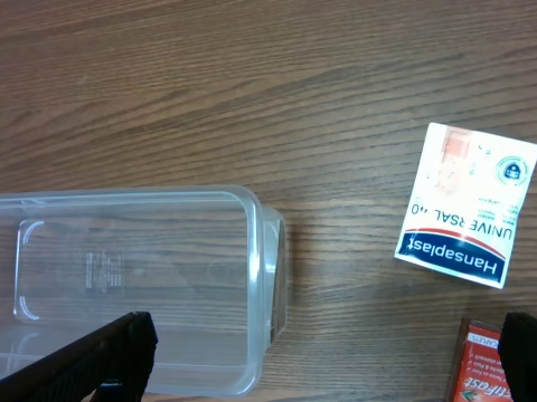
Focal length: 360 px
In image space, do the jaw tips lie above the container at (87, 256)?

no

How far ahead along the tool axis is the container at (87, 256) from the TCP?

about 0.236 m

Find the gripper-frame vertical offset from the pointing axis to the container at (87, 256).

down: 0.133 m

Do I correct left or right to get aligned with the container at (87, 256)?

left

